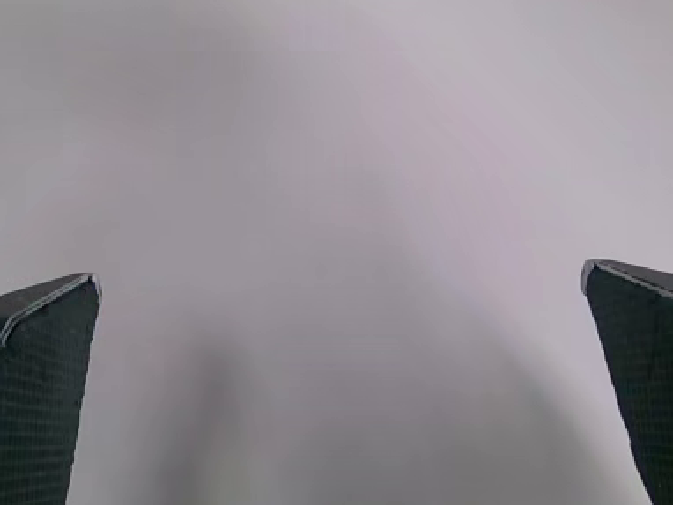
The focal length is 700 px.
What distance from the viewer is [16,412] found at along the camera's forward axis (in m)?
0.070

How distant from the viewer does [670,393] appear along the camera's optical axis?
3.29 inches

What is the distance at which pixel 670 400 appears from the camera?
0.274 feet

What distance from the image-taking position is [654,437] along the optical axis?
0.287ft

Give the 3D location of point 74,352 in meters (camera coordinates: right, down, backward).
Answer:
(-0.035, 0.013, -0.091)

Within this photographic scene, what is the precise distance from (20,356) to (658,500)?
3.01 inches

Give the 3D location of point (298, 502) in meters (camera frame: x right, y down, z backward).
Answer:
(-0.008, 0.050, -0.139)

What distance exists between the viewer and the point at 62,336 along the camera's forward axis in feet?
0.281

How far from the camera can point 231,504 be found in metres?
0.135

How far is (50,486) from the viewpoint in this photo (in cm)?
8.0

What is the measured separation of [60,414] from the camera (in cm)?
8.4

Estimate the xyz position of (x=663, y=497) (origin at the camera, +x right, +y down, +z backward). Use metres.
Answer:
(0.039, 0.029, -0.086)

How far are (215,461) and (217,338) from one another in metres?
0.028

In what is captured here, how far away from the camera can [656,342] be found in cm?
8.7
